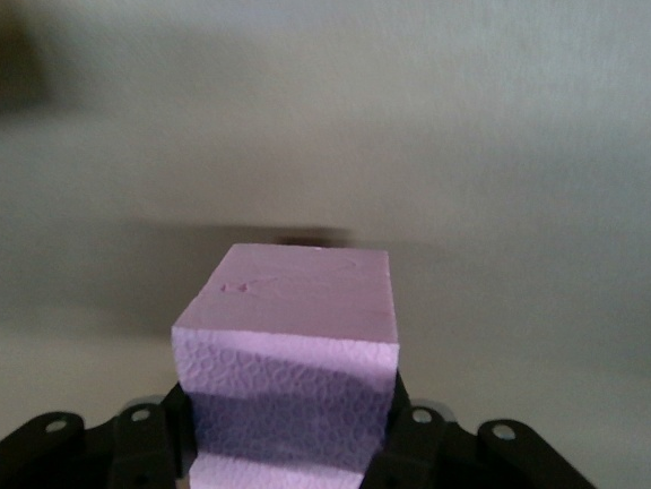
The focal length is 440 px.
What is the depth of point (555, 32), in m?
0.169
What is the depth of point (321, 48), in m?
0.169
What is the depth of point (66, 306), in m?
0.209
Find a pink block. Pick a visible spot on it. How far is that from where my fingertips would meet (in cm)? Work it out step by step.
Where the fingertips would meet: at (295, 388), depth ≈ 16.4 cm
Pink block: at (286, 341), depth ≈ 11.3 cm
Forward = object depth − fingertip depth = 11.3 − 16.4 = -5.1 cm
Right of the fingertips ≈ 0.1 cm
Down from the fingertips ≈ -3.2 cm
Distance = √(forward² + right² + down²) = √((-5.1)² + 0.1² + (-3.2)²) = 6.0 cm
